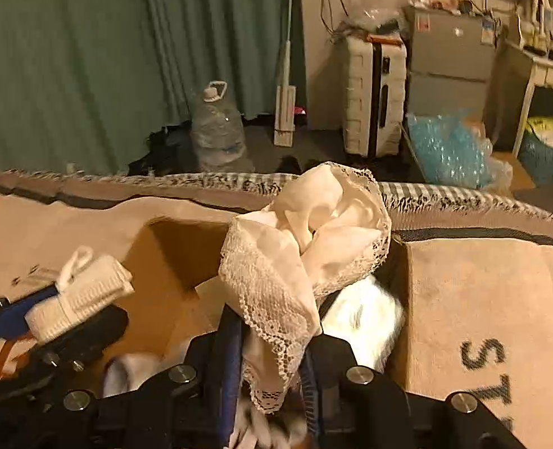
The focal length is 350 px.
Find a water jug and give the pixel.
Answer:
[216,127]

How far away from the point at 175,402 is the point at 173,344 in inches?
10.58

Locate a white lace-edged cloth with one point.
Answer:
[309, 245]

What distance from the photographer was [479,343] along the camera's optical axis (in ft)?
0.887

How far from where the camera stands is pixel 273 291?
10.5 centimetres

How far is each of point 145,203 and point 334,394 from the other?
436 millimetres

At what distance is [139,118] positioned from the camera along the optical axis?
1.790 metres

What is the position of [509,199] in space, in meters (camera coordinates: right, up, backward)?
(0.354, 0.036, -0.440)

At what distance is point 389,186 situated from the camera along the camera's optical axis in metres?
0.480

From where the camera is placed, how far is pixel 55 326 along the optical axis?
0.409 ft

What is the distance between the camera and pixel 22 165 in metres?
1.064

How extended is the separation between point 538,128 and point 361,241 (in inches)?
72.67

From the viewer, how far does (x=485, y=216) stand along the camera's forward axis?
39.9 centimetres

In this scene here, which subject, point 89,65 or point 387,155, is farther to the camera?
point 387,155

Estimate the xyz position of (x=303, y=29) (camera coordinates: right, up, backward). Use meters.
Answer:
(0.153, 1.055, -1.662)

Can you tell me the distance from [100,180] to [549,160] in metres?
1.889

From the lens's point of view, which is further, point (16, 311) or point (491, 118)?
point (491, 118)

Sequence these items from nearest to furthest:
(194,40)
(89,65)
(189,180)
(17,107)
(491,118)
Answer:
1. (189,180)
2. (17,107)
3. (89,65)
4. (491,118)
5. (194,40)

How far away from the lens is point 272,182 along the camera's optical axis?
19.59 inches

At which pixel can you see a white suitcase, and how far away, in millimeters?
[374,99], 1450 millimeters
